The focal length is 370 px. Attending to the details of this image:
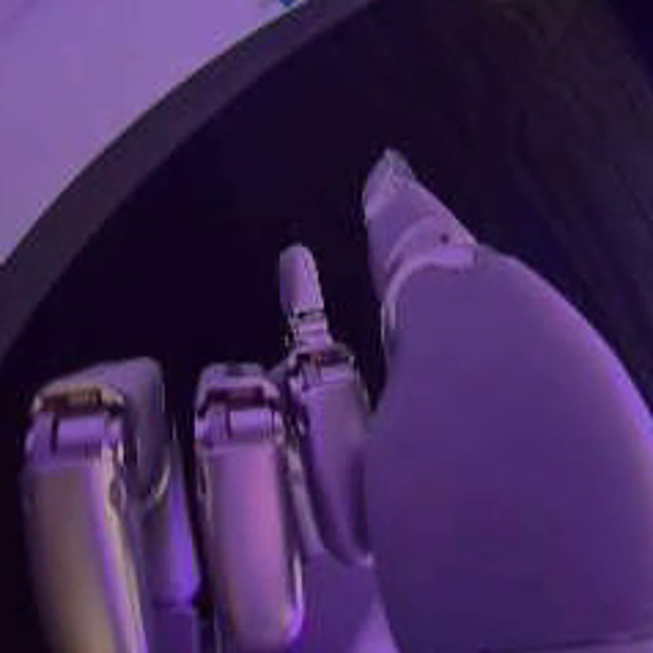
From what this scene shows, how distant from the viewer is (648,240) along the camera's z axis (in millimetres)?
1111

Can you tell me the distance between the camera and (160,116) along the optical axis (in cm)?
26.7

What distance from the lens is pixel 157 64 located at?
20.4cm

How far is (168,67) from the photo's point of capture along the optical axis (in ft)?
0.704

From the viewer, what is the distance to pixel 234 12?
0.748 feet

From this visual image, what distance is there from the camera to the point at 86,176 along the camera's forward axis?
0.236 meters

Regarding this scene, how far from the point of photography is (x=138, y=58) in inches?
7.36

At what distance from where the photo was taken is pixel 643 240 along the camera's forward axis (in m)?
1.083
